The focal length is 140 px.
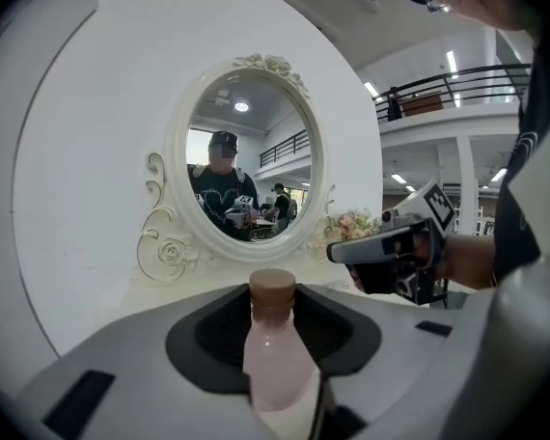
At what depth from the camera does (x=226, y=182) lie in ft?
1.276

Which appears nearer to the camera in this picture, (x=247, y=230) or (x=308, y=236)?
(x=247, y=230)

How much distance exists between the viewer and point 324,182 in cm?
53.7

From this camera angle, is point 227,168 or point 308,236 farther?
point 308,236

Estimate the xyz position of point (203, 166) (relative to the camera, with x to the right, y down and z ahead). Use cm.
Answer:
(-18.8, -14.1, 34.1)

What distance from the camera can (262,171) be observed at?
45.3cm

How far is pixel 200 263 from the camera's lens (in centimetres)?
34.1

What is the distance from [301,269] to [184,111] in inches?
23.75

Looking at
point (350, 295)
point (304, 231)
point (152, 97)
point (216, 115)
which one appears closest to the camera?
point (350, 295)

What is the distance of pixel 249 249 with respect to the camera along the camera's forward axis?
401 millimetres

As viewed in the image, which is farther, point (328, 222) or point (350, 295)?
point (328, 222)

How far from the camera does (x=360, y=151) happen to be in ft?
2.375

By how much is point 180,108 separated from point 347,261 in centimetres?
45.1

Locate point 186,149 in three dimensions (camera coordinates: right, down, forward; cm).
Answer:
(-21.4, -17.3, 29.7)

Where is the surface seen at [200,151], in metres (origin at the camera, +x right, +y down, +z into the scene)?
(-0.194, -0.177, 0.329)

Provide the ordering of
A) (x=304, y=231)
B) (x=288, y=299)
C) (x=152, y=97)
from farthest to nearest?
(x=304, y=231), (x=152, y=97), (x=288, y=299)

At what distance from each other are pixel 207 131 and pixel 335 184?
0.509 m

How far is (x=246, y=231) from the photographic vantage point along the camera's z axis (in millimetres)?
432

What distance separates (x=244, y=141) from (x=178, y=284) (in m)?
0.445

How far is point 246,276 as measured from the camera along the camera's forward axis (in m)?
0.415

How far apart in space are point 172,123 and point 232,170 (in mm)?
199

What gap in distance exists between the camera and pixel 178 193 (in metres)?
0.286

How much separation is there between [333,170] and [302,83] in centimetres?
36.5
